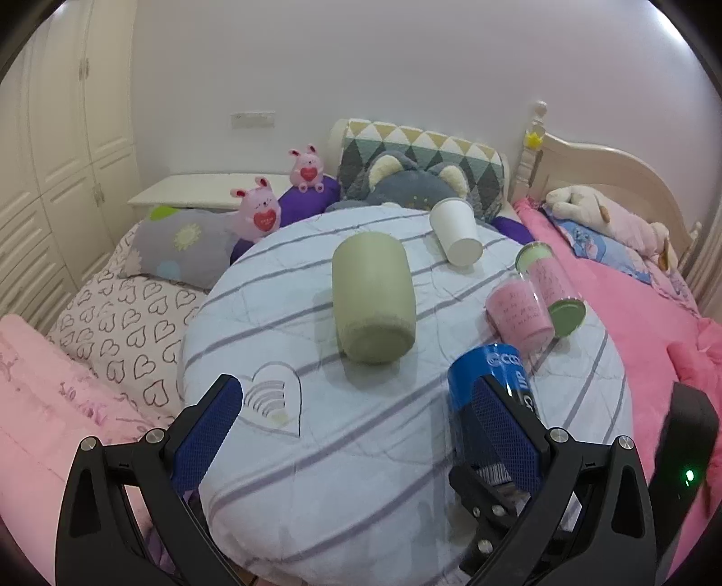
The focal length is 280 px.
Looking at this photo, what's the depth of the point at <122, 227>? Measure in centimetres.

That's 131.2 cm.

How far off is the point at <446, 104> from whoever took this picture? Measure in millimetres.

The depth is 909 mm.

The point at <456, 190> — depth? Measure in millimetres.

886 mm or so.

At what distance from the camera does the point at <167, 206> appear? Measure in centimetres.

About 101.0 cm.

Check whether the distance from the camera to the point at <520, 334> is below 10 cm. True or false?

False.

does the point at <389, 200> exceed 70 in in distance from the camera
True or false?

False.

